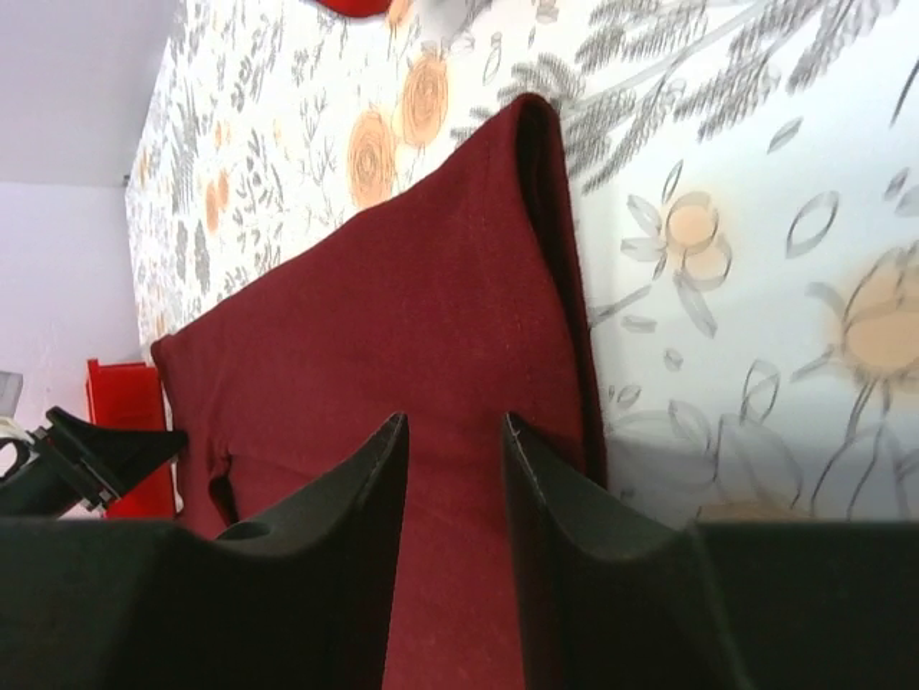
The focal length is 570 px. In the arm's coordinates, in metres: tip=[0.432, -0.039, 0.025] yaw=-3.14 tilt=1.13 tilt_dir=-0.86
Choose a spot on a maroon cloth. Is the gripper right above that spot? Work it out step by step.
Maroon cloth: pixel (438, 309)
Spot straight below the gripper: (494, 417)
Gap right in the picture ≈ -0.025 m
Gap up in the picture ≈ 0.029 m
Picture right, in the arm's axes = (cos(yaw), sin(yaw)) = (cos(-3.14), sin(-3.14)) = (-1.000, -0.002)
Picture up, in the arm's axes = (-sin(yaw), cos(yaw)) = (0.002, -1.000)
Move = gap right × picture right + gap up × picture up = -0.025 × (-1.000, -0.002) + 0.029 × (0.002, -1.000) = (0.025, -0.029) m
New position = tip + move = (0.432, -0.039) + (0.025, -0.029) = (0.457, -0.068) m
Length of the move = √(0.025² + (-0.029)²) = 0.038 m
Lined up (within 0.02 m)? 0.038 ≥ 0.02, so no
